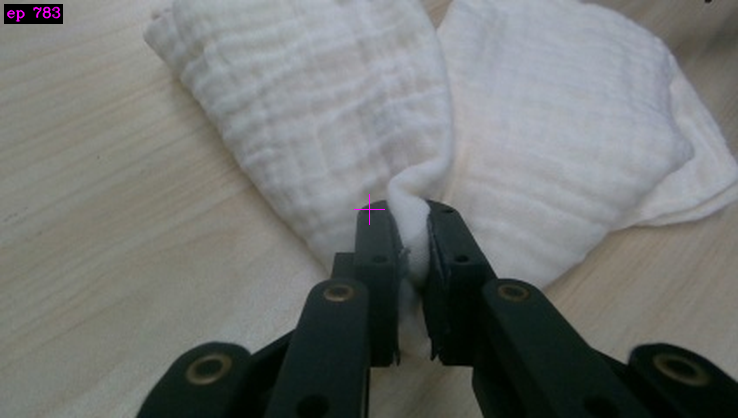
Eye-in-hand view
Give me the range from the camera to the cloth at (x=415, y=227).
8.5cm.

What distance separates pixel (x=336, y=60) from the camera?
9.9cm.

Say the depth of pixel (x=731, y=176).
12.4cm.

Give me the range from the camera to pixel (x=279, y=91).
9.9cm.

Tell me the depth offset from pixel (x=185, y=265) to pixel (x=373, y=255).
-4.4cm.

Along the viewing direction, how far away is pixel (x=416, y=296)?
8.7cm.

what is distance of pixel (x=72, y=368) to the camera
10.2cm.

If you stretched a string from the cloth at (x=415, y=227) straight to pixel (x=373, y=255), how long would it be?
1.5cm.

